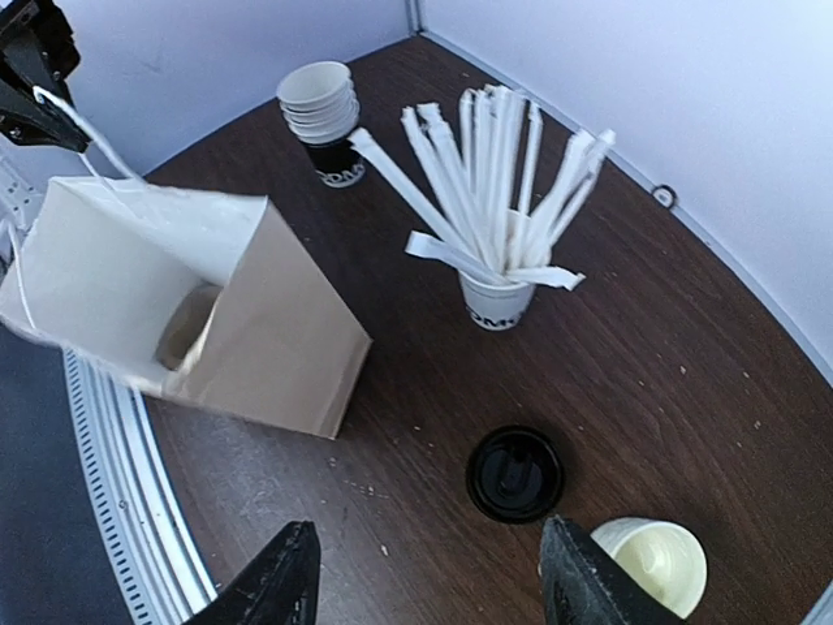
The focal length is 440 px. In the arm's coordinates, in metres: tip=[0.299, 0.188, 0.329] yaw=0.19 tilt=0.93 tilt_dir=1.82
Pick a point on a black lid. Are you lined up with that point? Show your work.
Black lid: pixel (513, 474)
Going straight down, the gripper lands at: (456, 540)
Error right in the image ≈ 0.054 m
Error up in the image ≈ 0.057 m
Image right, in the arm's axes = (cos(yaw), sin(yaw)) = (cos(0.19), sin(0.19)) = (0.982, 0.189)
Image up, in the arm's axes = (-sin(yaw), cos(yaw)) = (-0.189, 0.982)
Move = error right × image right + error up × image up = 0.054 × (0.982, 0.189) + 0.057 × (-0.189, 0.982) = (0.042, 0.066) m
Target = tip + move = (0.299, 0.188) + (0.042, 0.066) = (0.341, 0.254) m
Distance to move = √(0.042² + 0.066²) = 0.078 m
Lined up (within 0.02 m)? 0.078 ≥ 0.02, so no
